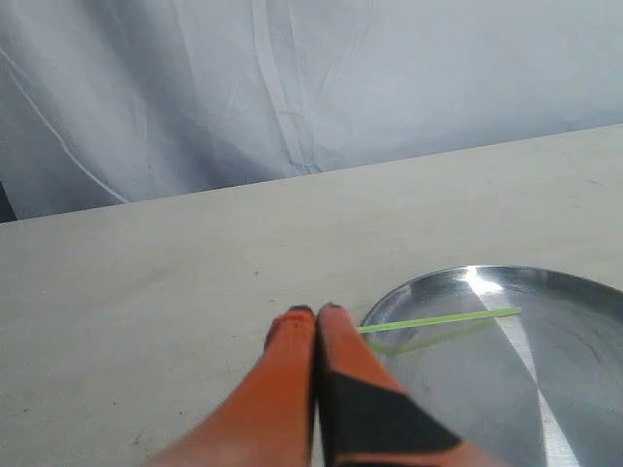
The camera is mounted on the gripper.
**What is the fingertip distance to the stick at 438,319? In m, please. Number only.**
0.302

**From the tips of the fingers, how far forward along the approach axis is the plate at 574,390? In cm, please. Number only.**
16.6

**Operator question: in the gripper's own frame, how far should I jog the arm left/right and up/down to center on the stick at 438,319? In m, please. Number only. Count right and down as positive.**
(0.105, 0.151)

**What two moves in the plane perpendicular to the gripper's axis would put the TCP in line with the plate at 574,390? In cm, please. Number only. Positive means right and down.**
(17.9, 15.9)

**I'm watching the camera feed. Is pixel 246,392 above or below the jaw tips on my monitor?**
below

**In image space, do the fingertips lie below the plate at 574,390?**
no

